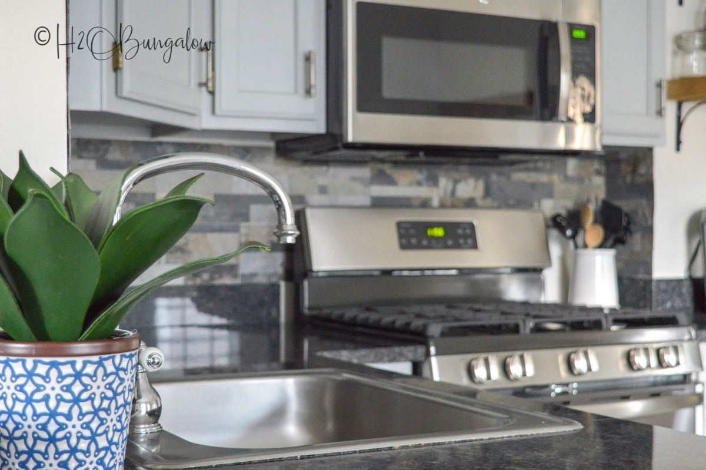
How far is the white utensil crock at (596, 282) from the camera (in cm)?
264.3
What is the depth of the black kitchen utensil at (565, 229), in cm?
273.2
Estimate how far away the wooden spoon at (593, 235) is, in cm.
272.7
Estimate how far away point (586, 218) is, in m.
2.738
